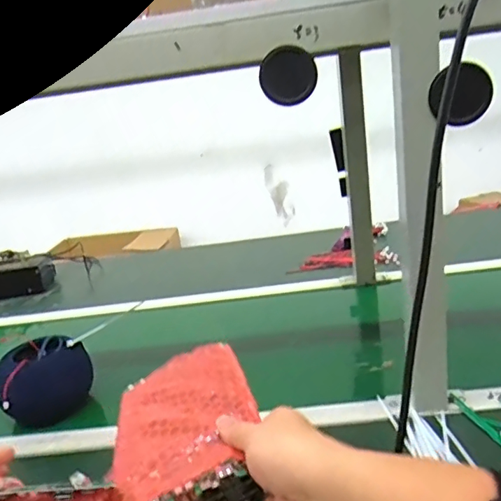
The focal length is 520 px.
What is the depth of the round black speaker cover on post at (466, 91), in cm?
56.1
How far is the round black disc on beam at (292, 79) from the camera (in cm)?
57.4
